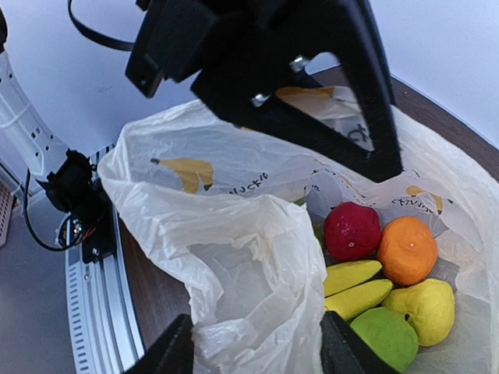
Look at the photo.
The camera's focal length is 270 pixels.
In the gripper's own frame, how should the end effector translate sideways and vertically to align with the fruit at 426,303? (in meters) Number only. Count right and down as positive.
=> [+0.172, +0.105]
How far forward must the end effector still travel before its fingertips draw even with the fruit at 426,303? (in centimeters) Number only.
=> 8.1
